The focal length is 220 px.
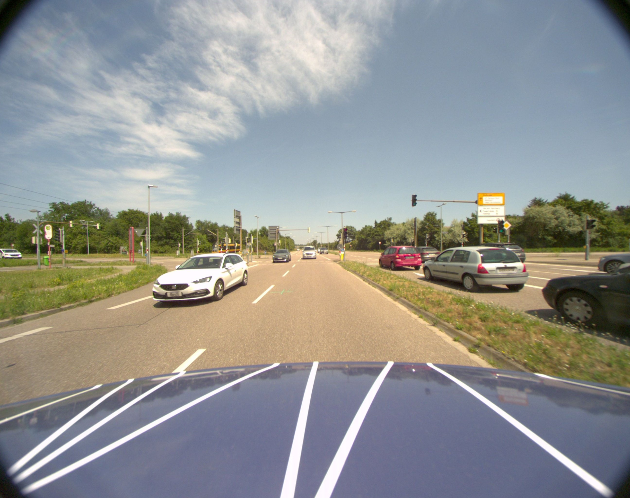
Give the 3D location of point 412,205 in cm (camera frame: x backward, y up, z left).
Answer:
(-2208, 462, -957)

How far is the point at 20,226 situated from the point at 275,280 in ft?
360

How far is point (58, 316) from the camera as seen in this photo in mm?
6101

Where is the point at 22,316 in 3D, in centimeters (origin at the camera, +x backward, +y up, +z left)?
(-543, -159, 721)

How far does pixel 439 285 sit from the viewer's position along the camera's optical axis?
28.7 feet

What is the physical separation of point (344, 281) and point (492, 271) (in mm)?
5658

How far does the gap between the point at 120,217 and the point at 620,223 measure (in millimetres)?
125902

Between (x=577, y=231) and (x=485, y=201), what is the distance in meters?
37.4

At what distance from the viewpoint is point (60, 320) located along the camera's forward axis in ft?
19.2

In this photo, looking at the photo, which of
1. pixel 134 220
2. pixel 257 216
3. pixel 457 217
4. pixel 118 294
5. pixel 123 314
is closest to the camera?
pixel 123 314

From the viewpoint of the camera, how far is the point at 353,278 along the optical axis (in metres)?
11.4

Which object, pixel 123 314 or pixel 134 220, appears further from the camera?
pixel 134 220

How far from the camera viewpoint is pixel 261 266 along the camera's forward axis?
836 inches

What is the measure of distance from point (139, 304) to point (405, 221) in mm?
61144

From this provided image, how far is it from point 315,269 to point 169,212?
246 ft

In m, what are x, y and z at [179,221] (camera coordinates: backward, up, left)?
(-71.77, 9.69, 44.24)

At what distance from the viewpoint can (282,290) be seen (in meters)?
8.75

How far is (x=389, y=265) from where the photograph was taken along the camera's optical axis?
1427cm

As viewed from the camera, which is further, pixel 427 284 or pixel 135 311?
pixel 427 284

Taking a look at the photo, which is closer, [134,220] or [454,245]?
[454,245]

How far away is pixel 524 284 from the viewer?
21.0 feet

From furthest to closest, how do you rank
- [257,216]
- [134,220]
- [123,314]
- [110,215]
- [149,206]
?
[110,215]
[134,220]
[257,216]
[149,206]
[123,314]

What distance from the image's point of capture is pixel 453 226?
5152cm
